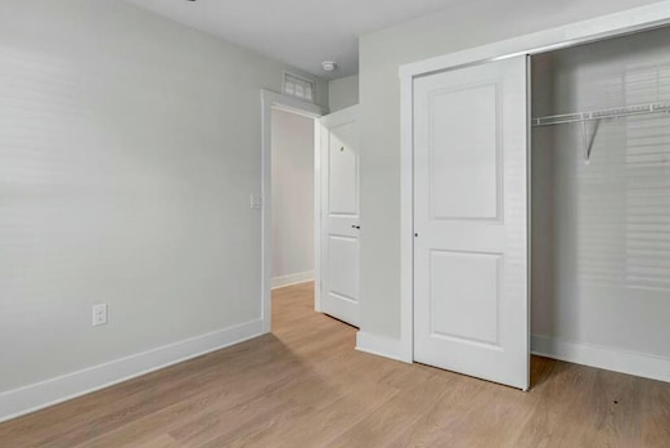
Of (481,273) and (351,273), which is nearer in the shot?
(481,273)

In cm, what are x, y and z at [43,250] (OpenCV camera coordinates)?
(-161, 14, 225)

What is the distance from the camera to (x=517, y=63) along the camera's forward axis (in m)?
2.44

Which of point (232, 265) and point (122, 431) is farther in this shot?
point (232, 265)

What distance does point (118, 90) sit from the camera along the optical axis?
101 inches

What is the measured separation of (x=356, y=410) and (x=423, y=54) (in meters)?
2.31

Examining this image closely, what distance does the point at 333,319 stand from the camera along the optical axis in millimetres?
4040

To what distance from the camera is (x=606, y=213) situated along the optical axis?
2.80 meters

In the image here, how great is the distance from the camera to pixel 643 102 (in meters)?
2.63

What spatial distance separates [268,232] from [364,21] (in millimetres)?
1857

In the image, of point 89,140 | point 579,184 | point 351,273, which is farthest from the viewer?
point 351,273

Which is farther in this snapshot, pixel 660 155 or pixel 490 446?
pixel 660 155

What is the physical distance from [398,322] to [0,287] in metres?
2.39

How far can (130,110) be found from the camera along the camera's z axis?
8.59 ft

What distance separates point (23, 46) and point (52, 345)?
64.5 inches

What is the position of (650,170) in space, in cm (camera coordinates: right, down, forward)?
(202, -34, 263)

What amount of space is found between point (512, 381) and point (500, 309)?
43 centimetres

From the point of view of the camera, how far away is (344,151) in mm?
3872

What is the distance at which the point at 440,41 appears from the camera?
2748 mm

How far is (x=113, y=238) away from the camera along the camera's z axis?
2566 millimetres

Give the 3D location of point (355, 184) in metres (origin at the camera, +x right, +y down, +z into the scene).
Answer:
(0.19, -0.37, 3.78)

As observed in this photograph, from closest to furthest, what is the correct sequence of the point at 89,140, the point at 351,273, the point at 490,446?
the point at 490,446 < the point at 89,140 < the point at 351,273

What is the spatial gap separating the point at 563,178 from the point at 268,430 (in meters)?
2.57
